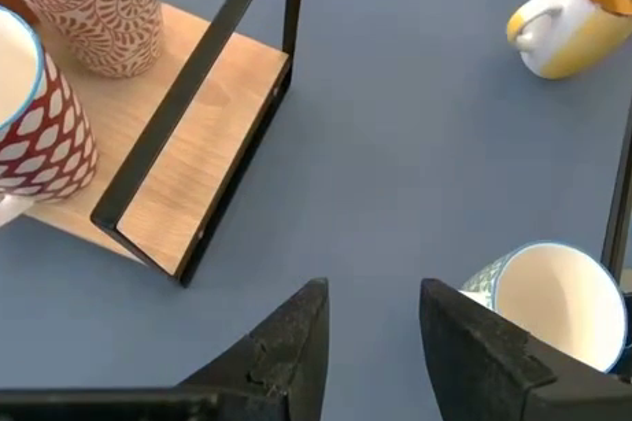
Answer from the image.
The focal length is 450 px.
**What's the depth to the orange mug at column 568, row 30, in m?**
The orange mug at column 568, row 30 sits about 0.376 metres away.

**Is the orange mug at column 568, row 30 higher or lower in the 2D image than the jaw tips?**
In the 2D image, the orange mug at column 568, row 30 appears higher than the jaw tips.

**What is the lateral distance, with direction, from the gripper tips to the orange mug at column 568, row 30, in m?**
Best guess: 0.188 metres right.

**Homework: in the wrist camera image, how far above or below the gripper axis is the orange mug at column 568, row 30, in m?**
Nudge it 0.079 metres up.

